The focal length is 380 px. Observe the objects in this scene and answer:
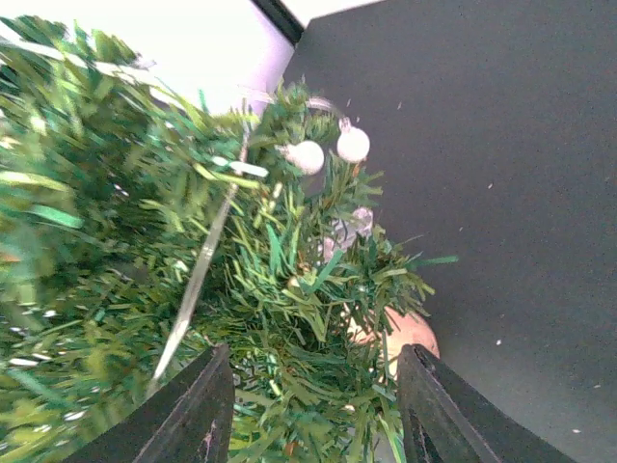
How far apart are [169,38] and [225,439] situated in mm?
631

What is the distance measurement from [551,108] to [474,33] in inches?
5.65

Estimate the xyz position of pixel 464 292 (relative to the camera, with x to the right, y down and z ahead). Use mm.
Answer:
(136, 51, 320)

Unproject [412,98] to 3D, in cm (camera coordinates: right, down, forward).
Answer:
(12.6, -15.6, 43.9)

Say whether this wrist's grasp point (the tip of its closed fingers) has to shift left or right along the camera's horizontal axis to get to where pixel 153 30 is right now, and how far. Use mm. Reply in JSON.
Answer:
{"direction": "left", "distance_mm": 229}

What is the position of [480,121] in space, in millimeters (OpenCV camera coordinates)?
(174, -110, 370)

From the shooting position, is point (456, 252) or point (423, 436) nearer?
point (423, 436)

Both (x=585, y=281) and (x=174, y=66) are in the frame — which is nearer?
(x=585, y=281)

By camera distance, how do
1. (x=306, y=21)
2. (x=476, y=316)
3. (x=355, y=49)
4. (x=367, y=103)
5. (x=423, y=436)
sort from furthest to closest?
(x=306, y=21) → (x=355, y=49) → (x=367, y=103) → (x=476, y=316) → (x=423, y=436)

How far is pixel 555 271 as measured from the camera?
28.3 cm

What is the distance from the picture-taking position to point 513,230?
313 millimetres

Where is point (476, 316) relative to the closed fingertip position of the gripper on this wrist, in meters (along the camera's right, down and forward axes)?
(0.138, 0.036, 0.211)

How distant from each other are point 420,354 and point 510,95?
36.4 centimetres

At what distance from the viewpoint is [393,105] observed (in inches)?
17.87

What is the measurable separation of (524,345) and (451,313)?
59mm

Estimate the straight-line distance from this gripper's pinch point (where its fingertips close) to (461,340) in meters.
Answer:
0.253

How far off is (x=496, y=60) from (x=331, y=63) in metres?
0.255

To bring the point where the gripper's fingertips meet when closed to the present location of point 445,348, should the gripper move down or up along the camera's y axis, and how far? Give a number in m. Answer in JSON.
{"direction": "down", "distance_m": 0.063}

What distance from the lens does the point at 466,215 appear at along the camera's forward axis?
0.345 m

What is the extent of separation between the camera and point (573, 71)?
1.083ft

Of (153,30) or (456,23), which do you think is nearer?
(456,23)

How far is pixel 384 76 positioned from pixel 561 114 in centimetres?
22.3

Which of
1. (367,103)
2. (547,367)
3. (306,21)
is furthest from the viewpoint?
(306,21)

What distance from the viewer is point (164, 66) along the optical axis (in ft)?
1.909

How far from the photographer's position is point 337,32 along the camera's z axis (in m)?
0.590

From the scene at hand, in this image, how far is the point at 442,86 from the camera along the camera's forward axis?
0.418 meters

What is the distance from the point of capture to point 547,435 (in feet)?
0.824
